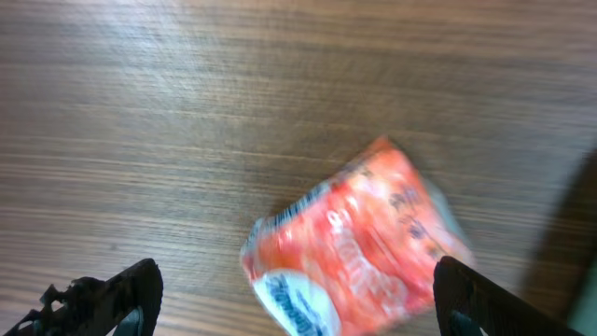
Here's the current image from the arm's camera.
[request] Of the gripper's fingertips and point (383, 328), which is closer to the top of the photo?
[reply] the gripper's fingertips
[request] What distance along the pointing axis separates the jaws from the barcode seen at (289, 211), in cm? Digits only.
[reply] 2.5
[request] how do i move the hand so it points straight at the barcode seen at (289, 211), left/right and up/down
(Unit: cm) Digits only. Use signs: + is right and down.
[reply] -0.3, -0.7
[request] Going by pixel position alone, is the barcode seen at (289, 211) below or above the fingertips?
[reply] above
